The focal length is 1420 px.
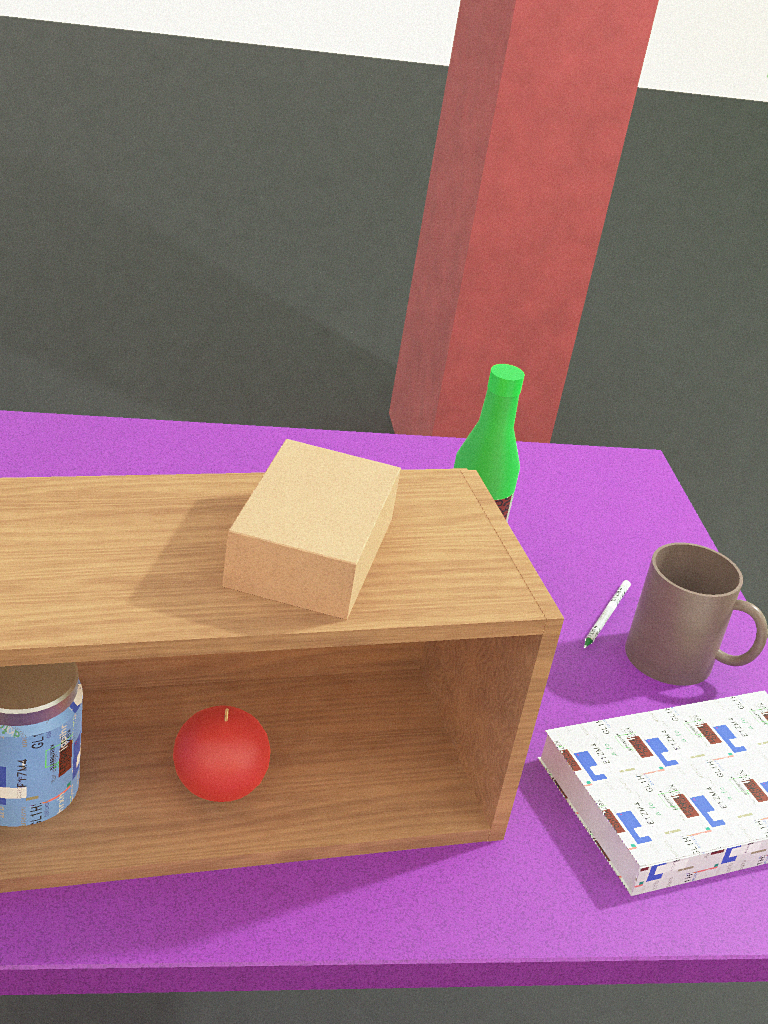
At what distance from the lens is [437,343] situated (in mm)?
2657

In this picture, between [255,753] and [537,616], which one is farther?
[255,753]

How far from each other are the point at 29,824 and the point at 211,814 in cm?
13.2

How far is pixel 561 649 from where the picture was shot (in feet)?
4.300

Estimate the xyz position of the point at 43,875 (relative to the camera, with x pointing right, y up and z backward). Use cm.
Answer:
(-23.7, -25.3, -98.4)

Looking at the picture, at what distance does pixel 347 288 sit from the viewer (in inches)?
141.84

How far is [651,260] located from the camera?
13.383ft

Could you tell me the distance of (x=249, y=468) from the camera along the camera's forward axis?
1.493m

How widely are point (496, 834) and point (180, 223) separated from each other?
2.957 meters

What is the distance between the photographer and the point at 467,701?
112.5 centimetres

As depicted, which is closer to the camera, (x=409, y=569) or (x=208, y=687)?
(x=409, y=569)

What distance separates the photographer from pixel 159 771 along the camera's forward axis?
1.084 m

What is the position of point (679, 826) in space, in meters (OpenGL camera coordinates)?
(0.228, -0.243, -1.093)

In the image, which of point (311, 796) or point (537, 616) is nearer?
point (537, 616)

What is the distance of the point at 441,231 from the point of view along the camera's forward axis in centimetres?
266.9

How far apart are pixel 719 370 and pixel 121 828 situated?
2759mm

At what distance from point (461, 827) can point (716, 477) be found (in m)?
2.115
